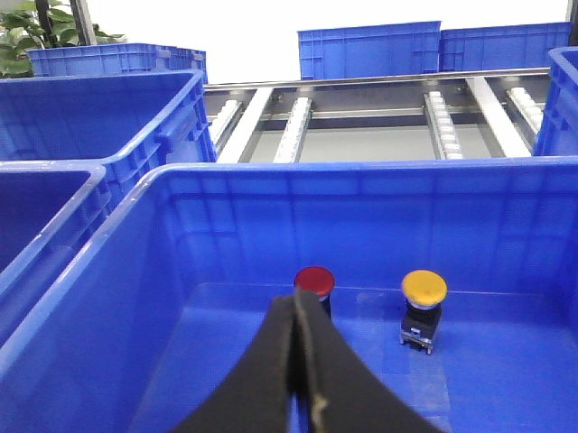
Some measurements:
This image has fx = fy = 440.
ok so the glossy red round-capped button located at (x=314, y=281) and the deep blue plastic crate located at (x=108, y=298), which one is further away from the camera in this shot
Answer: the glossy red round-capped button
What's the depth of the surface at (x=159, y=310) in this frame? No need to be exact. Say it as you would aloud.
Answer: forty-five centimetres
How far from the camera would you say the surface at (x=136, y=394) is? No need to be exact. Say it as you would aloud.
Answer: forty-one centimetres
